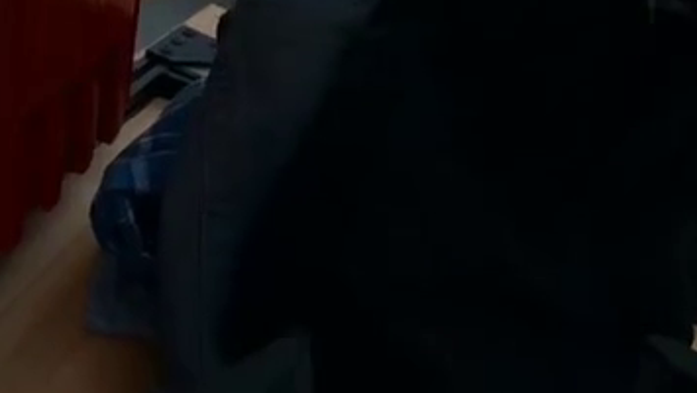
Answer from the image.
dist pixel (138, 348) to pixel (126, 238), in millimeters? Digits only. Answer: 75
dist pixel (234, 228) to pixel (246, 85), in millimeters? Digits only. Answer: 58
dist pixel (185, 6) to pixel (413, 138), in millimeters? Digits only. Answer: 441
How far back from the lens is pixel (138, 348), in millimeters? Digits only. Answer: 314
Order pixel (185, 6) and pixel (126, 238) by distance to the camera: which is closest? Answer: pixel (126, 238)
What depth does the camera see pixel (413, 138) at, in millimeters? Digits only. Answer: 232
